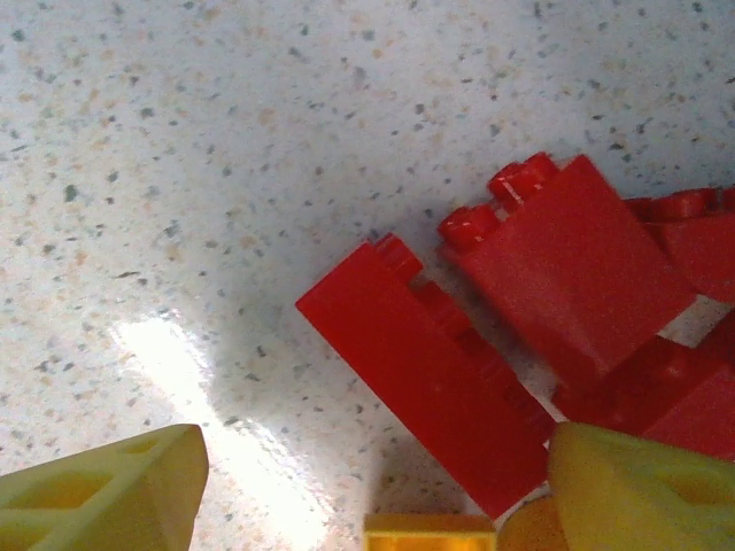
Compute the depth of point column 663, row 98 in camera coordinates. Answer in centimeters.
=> Approximately 11.4 cm.
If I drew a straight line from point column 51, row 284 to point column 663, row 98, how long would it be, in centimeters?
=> About 16.6 cm, straight-line.
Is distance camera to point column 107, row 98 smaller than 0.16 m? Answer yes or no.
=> yes
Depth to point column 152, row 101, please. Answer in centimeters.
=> About 11.1 cm from the camera.
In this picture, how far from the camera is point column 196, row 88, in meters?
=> 0.111 m.
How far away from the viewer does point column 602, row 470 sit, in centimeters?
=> I'd estimate 7.3 cm.
